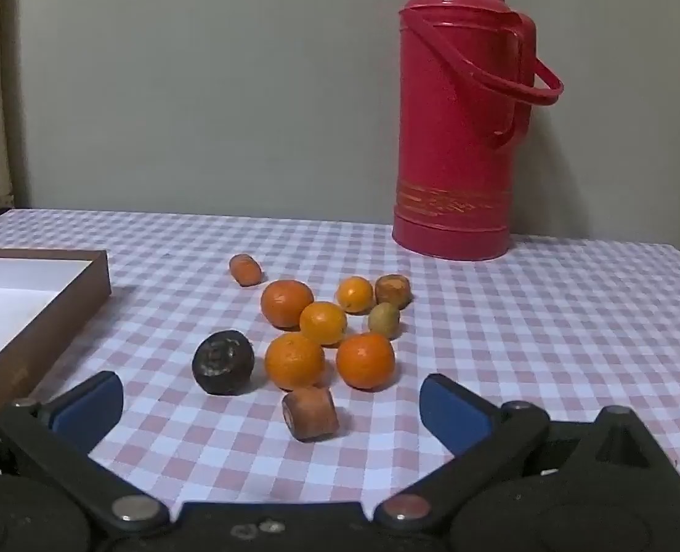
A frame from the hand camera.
How far is the spot at x=468, y=183 from me, looking through this camera?
Answer:
roughly 49.2 cm
does the spot at x=615, y=199 exceed 100 cm in distance from the camera
Answer:
no
Find the distance between the spot at x=146, y=275 and the camera.
Answer:
roughly 45.0 cm
i need the depth for the spot at x=590, y=191
Answer:
roughly 60.7 cm
Say whether the spot at x=366, y=463 sits closer to the lens than the spot at x=98, y=404 does.
Answer:
no
Camera-to-spot at x=295, y=112 range?
Answer:
roughly 62.5 cm
So how far is the spot at x=615, y=199 from the spot at x=295, y=112?
Answer:
roughly 49.9 cm
